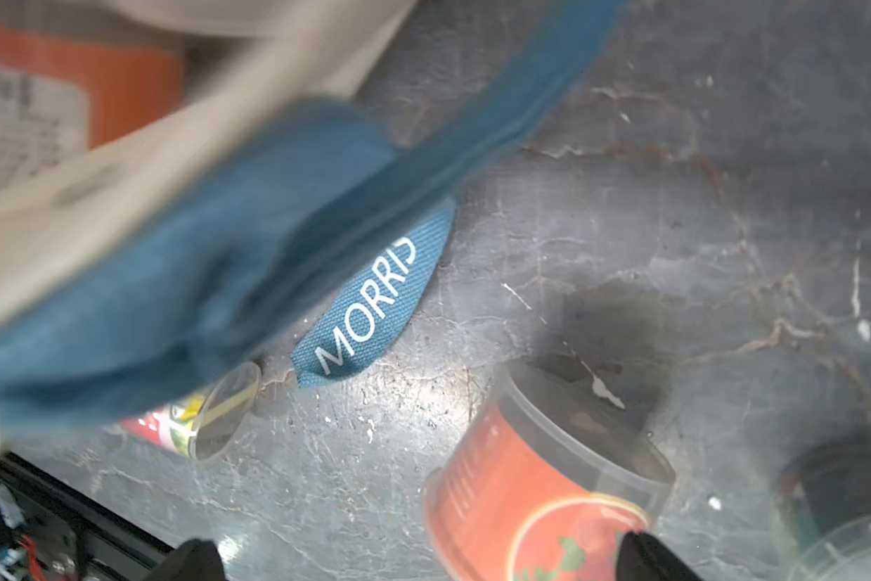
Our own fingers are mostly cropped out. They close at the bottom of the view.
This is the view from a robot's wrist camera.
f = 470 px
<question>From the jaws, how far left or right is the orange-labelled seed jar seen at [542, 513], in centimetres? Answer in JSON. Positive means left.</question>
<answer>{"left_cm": -3.4}</answer>
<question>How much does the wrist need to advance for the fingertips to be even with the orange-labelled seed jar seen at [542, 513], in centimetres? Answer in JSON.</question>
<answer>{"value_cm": 3.1}</answer>
